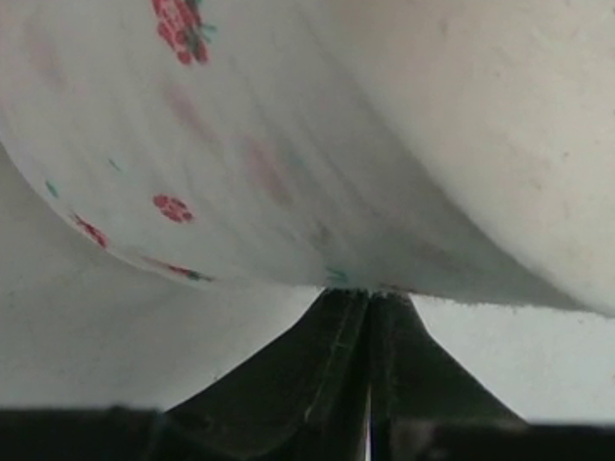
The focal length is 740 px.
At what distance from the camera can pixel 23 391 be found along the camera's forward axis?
0.180 metres

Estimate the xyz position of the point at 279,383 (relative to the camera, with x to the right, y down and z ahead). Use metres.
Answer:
(-0.003, 0.018, 0.089)

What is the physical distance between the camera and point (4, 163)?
0.582 ft

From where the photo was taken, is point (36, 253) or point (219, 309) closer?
point (36, 253)

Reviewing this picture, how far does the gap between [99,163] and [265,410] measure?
0.047 m

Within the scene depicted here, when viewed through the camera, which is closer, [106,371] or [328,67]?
[328,67]

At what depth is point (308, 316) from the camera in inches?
4.55

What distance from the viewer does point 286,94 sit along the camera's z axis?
0.067 metres

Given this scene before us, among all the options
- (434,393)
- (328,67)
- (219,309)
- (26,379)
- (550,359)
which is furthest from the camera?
(550,359)

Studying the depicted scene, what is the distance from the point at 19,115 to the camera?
123 mm

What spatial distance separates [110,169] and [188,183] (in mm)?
20

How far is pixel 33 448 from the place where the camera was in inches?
1.37

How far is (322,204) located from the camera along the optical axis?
0.249 ft

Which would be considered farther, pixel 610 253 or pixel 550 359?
pixel 550 359

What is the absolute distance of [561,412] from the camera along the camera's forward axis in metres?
0.273

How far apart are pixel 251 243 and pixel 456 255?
33 millimetres

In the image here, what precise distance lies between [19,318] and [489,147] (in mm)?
145

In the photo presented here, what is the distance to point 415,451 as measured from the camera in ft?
0.118

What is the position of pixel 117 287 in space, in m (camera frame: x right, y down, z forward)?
(-0.046, 0.014, 0.191)

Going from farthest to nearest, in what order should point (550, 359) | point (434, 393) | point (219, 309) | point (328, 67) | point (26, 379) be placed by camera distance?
point (550, 359)
point (219, 309)
point (26, 379)
point (434, 393)
point (328, 67)

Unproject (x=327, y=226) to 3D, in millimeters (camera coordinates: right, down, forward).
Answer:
(2, -1, 80)

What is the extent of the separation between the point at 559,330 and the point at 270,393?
212 mm

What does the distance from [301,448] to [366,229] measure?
0.87 inches
